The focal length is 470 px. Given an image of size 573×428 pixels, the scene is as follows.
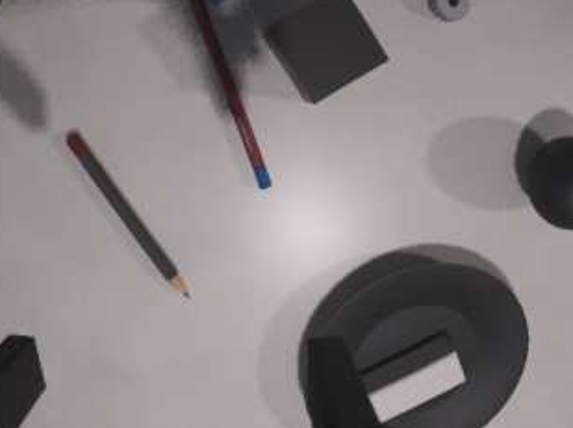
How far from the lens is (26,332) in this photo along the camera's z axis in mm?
290

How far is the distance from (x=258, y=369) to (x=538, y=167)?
0.733 ft

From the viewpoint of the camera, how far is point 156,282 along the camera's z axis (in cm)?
28.6

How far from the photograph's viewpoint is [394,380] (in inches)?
11.38

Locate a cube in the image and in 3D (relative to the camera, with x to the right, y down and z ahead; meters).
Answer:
(325,45), at (0.019, -0.080, 0.214)

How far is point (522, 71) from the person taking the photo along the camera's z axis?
0.265m

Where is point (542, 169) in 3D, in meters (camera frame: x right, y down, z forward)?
(0.149, -0.029, 0.247)

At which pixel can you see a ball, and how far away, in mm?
[570, 182], 233 mm

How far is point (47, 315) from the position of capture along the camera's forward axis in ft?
0.942

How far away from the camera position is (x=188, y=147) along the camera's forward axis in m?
0.265

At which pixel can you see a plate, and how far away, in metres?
(427,317), 0.302 metres

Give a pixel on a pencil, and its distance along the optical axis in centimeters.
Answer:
(227, 80), 25.0 centimeters

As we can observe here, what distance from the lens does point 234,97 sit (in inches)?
9.94

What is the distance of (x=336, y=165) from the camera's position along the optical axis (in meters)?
0.274

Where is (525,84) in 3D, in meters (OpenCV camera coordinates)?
(0.152, -0.085, 0.267)
